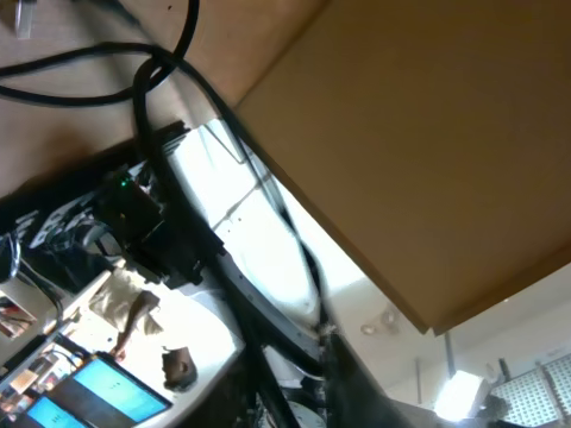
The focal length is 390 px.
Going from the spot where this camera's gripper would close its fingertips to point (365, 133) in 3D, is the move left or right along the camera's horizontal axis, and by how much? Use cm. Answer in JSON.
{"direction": "right", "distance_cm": 18.3}

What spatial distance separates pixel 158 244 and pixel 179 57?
0.659 ft

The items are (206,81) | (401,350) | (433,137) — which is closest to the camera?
(206,81)

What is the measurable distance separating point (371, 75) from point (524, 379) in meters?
2.20

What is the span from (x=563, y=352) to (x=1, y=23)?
2717mm

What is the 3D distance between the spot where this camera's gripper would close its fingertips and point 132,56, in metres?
0.29

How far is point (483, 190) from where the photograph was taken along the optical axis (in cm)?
87.3

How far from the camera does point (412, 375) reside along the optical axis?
2.87 meters

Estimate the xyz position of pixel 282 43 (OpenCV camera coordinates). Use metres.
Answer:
(-0.005, -0.327, 0.739)

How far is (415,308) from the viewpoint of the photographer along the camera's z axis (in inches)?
40.44

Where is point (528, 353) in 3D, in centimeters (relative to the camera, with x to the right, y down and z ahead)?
(149.7, 86.0, 228.3)

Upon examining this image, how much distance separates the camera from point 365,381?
67mm

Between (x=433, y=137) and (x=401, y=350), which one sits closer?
(x=433, y=137)

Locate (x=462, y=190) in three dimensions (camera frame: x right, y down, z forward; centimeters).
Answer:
(41.5, -5.4, 88.5)

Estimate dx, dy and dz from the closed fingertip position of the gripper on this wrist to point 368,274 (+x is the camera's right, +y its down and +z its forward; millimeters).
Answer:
(218, 126, 926)

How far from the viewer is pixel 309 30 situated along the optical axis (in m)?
0.83

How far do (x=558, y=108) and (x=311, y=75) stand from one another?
52.8 cm

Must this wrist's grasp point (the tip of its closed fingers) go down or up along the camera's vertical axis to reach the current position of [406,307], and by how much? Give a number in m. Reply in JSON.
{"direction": "down", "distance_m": 0.219}

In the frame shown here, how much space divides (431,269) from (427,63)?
0.50m

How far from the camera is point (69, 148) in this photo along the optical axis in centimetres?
35.6

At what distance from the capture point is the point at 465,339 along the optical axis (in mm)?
2654

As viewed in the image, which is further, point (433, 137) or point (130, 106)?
point (433, 137)

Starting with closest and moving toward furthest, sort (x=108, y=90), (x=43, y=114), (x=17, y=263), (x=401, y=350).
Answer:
(x=43, y=114), (x=108, y=90), (x=17, y=263), (x=401, y=350)

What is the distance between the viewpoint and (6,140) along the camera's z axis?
10.48 inches

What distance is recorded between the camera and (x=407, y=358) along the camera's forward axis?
284.2cm

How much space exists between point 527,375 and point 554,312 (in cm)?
46.9

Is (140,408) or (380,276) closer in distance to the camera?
(380,276)
